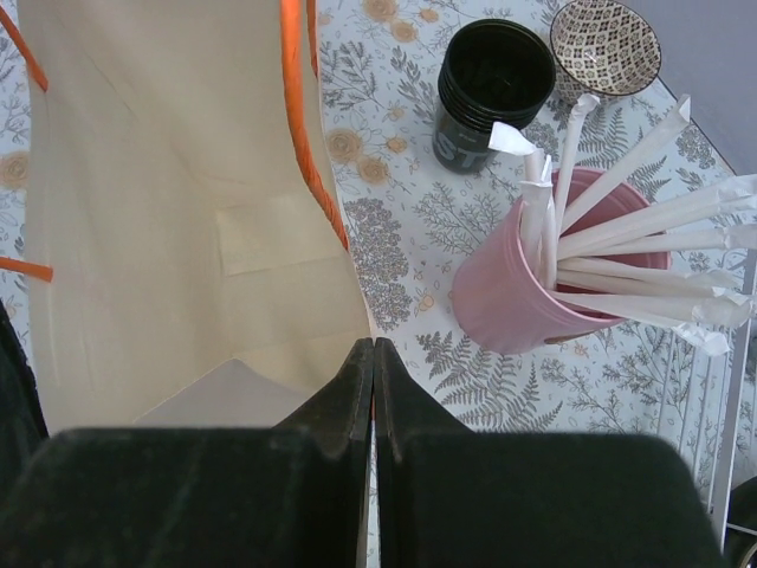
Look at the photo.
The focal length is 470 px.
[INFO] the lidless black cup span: 13.0 cm
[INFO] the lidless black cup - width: 8.1 cm
